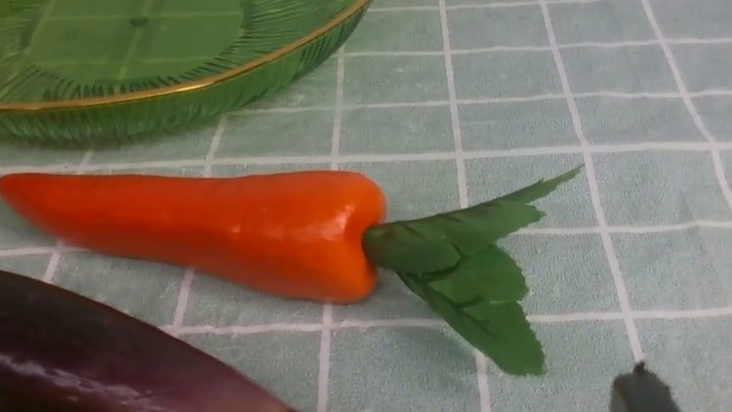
range to the carrot at (211, 229)	11 in
distance from camera to the spot at (196, 392)	9 in
depth at the spot at (21, 347)	9 in
the spot at (731, 302) observed depth	11 in
the spot at (230, 20) observed depth	17 in
